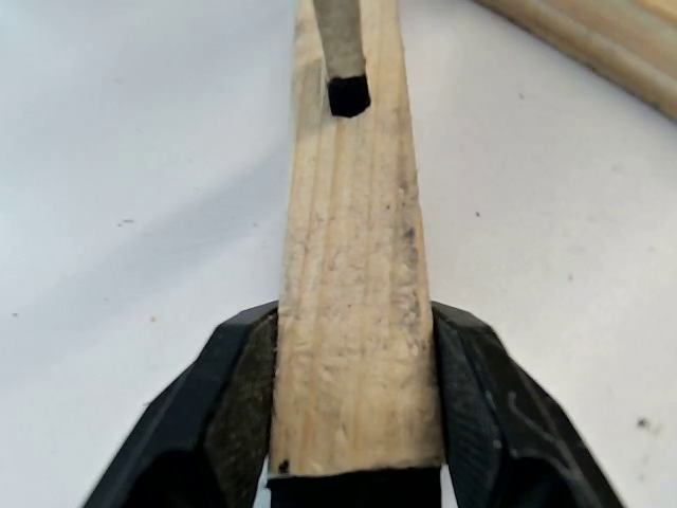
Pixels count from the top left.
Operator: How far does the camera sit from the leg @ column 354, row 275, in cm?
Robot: 8.6
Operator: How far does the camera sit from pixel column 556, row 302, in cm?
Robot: 10.0
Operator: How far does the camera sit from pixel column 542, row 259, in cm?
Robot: 10.5
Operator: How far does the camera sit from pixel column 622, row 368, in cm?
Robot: 9.1
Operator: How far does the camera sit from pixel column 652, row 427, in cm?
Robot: 8.6
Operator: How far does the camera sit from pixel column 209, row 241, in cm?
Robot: 12.1
